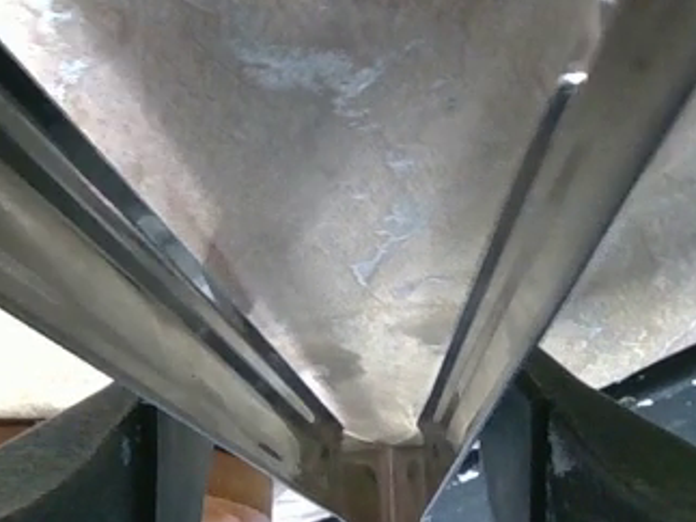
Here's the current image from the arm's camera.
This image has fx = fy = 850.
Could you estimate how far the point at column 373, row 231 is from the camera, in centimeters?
12 cm
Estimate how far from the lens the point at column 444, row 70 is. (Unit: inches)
3 in
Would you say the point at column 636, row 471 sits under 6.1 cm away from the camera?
No
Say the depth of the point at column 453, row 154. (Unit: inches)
4 in
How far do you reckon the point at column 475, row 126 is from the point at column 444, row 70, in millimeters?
11 mm
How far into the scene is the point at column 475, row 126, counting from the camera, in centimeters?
10 cm
